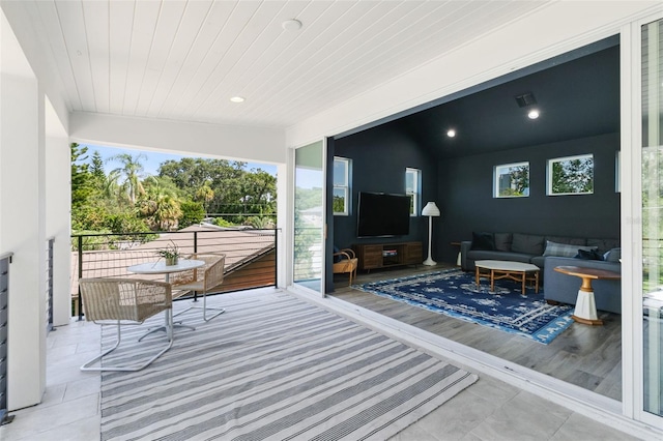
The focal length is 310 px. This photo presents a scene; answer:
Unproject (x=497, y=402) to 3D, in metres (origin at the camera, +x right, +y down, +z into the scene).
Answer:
(1.09, 1.20, 2.02)

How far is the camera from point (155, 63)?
2.70 meters

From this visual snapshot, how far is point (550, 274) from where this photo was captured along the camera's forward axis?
419cm

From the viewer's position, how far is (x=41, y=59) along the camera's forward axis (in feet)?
7.24

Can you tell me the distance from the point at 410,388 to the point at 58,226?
154 inches

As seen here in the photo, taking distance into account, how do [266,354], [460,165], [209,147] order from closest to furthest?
[266,354] < [209,147] < [460,165]

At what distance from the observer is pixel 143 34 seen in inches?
89.0

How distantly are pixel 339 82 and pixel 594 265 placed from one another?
3809mm

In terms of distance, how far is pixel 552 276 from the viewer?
4.17 meters

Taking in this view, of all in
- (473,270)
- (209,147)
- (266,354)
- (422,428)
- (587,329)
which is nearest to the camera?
(422,428)

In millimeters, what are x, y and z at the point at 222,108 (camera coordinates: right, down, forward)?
(-1386, -1426, 3893)

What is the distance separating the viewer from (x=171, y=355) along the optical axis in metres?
2.71

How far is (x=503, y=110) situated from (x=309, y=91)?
4.38 metres

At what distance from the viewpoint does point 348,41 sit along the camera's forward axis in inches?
95.9

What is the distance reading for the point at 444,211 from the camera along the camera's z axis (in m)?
8.10

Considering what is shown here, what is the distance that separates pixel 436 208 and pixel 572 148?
2.85 metres

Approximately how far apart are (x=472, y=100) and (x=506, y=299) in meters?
3.79

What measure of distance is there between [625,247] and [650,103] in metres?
0.82

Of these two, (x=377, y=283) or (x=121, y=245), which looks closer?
(x=377, y=283)

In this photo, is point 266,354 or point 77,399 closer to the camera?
point 77,399

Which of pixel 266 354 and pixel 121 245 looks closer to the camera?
pixel 266 354

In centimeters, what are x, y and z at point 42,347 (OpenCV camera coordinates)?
(-199, 88, 212)

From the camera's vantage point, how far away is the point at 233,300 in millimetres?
4363
